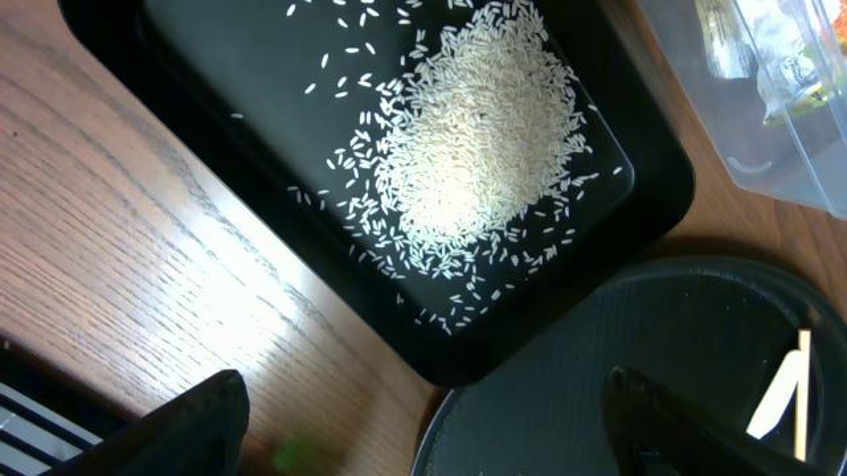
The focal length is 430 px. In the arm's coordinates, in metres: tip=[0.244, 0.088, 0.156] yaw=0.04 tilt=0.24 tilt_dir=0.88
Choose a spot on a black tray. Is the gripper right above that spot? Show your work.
Black tray: at (209, 57)
Going straight down, the gripper lands at: (381, 218)
Error right in the picture ≈ -0.086 m
Error up in the picture ≈ 0.086 m
Picture right, in the arm's axes = (cos(yaw), sin(yaw)) = (cos(0.04), sin(0.04)) = (0.999, 0.040)
Picture up, in the arm's axes = (-sin(yaw), cos(yaw)) = (-0.040, 0.999)
Move = error right * picture right + error up * picture up = -0.086 * (0.999, 0.040) + 0.086 * (-0.040, 0.999) = (-0.089, 0.082) m
Goal = tip + move = (0.244, 0.088) + (-0.089, 0.082) = (0.155, 0.170) m
Distance to move = sqrt((-0.089)^2 + 0.082^2) = 0.121 m
Lined up (within 0.02 m)? 0.121 >= 0.02, so no
